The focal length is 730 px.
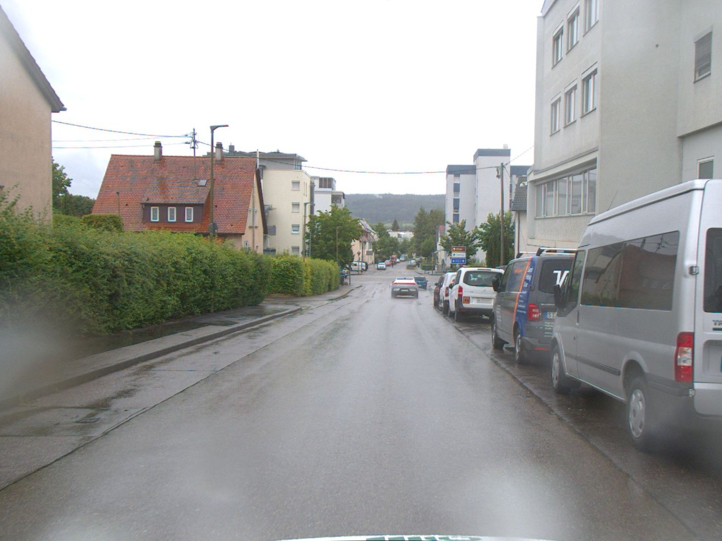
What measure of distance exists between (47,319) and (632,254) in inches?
417

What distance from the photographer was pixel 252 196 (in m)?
51.2

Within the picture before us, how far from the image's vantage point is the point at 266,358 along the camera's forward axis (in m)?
13.5

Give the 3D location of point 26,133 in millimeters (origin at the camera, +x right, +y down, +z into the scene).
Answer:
(-9402, -3690, 20802)

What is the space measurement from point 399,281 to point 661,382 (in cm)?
4707

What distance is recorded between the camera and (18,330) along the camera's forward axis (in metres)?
11.8

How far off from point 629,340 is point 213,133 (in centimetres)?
2030

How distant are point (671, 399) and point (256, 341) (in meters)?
12.6

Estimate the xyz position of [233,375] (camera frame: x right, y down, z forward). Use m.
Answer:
(-1.97, 1.54, 11.28)

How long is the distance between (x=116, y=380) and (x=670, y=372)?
779cm

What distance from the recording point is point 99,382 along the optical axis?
34.6ft

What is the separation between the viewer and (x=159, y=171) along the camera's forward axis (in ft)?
173

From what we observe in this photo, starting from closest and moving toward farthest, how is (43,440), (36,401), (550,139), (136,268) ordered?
(43,440) → (36,401) → (136,268) → (550,139)

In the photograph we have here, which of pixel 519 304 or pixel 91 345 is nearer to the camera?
pixel 519 304

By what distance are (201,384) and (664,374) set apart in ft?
21.1

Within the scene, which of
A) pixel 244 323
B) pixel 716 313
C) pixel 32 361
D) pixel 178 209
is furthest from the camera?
pixel 178 209

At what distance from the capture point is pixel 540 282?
12446 millimetres

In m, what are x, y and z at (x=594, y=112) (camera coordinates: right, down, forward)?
(9.76, -6.28, 30.13)

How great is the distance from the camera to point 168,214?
49664 millimetres

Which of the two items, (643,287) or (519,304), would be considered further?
(519,304)

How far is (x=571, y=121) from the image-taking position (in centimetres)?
3519

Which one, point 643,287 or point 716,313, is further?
point 643,287

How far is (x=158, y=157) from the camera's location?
5323 cm
